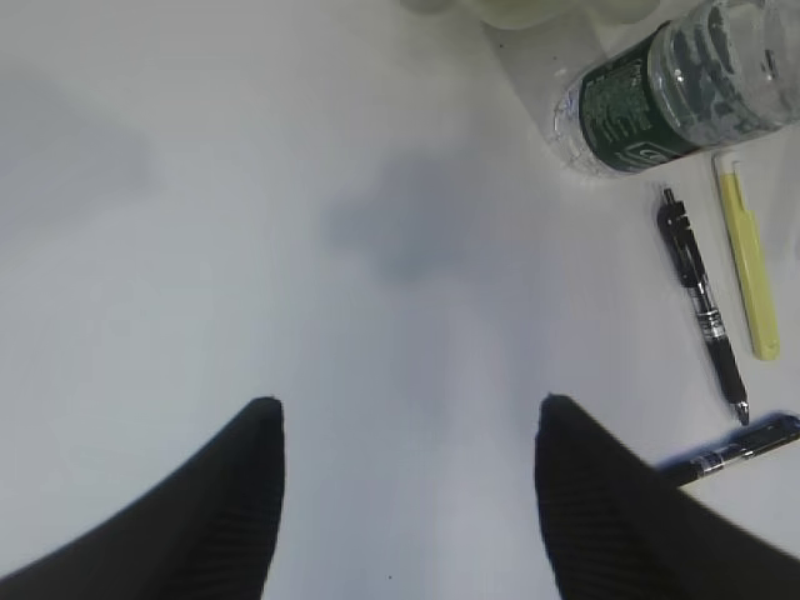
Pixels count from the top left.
> What's the planar correction from the current tool axis to the bottle at [713, 80]?
11 centimeters to the right / 6 centimeters up
> left or right of the jaws: the pen at [673, 221]
right
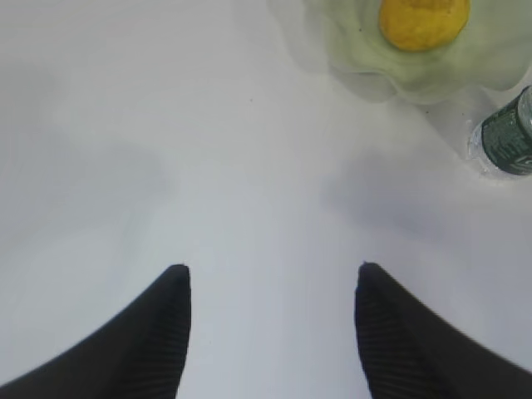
> What's the planar correction from the current tool axis to the yellow pear?
12 centimeters to the right / 7 centimeters up
> left or right of the jaws: the ruffled pale green plate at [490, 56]
right
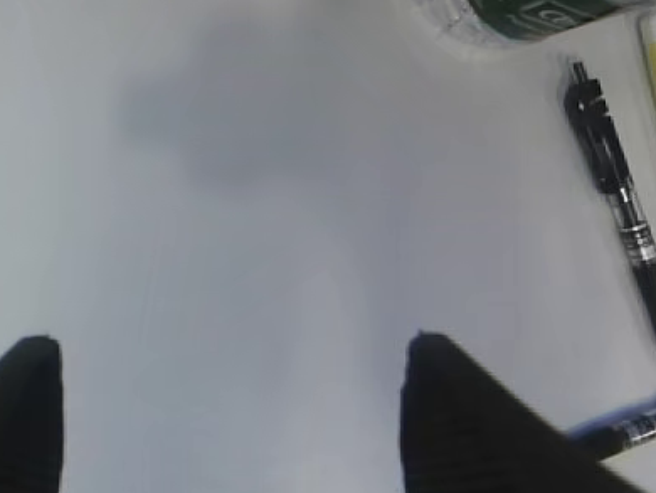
> left or right of the jaws: the pen at [586, 108]
right
